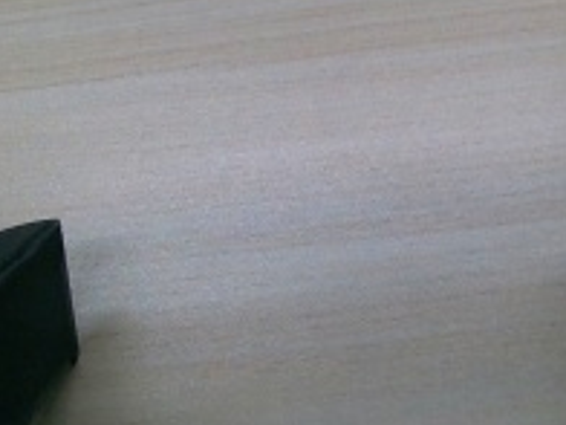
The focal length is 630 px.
Operator: What's the distance to the spot at (547,383) from the camera position?
Robot: 9.5 centimeters
Operator: The spot at (524,362) or the spot at (408,82), which one's closer?
Robot: The spot at (524,362)
Operator: If I'm looking through this camera, how far away is the spot at (469,137)?
Robot: 11.5 centimeters
Operator: Depth estimate for the spot at (116,287), please.
Robot: 10.7 centimeters
Operator: Checking: how far is the spot at (310,143) from my camera right now?
Robot: 11.6 centimeters
Operator: does the spot at (111,192) sit further than 18 centimeters away from the lens
Reply YES or NO.
Robot: NO
Operator: How far apart are the spot at (408,82) and the spot at (524,362) in real space, point to point?
Robot: 5.7 centimeters
